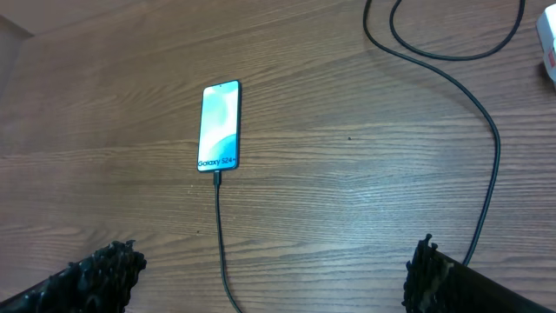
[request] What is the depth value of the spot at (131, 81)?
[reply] approx. 60.5 centimeters
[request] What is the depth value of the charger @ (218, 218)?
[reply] approx. 43.4 centimeters
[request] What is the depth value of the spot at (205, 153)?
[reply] approx. 46.9 centimeters
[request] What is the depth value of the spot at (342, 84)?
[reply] approx. 42.2 centimeters
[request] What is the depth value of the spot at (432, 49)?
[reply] approx. 38.6 centimeters
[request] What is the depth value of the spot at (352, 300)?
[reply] approx. 33.7 centimeters
